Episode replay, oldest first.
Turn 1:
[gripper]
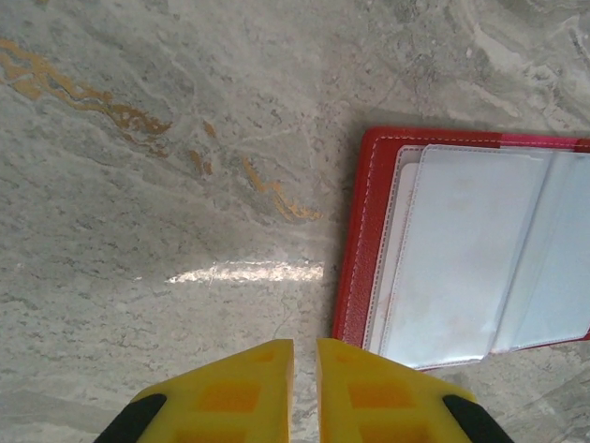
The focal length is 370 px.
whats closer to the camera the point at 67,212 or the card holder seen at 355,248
That would be the point at 67,212.
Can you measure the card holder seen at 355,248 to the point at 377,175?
The distance is about 2.5 cm.
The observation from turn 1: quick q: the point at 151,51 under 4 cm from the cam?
No.
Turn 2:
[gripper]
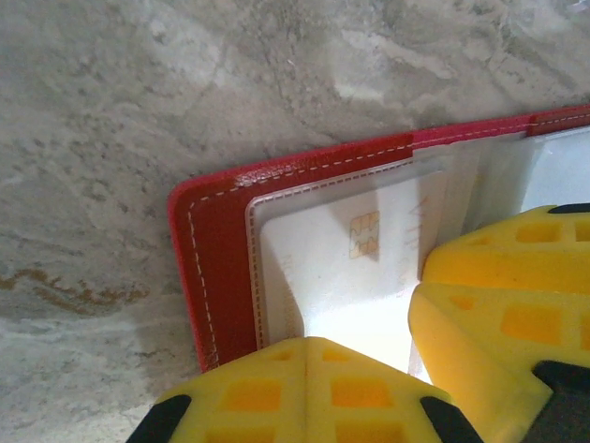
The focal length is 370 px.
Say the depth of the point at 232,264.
Roughly 7.5 cm from the viewpoint.
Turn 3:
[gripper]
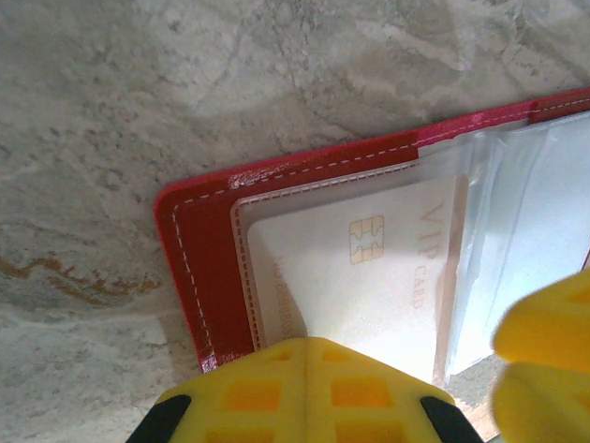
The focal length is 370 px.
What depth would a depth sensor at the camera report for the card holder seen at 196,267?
Depth: 7.5 cm.
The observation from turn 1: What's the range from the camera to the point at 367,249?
12.5 cm from the camera.
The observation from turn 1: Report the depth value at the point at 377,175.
Maybe 11.5 cm.
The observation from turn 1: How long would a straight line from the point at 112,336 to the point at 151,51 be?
My estimate is 8.4 cm.
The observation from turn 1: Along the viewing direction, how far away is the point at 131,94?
It's roughly 9.3 cm from the lens.
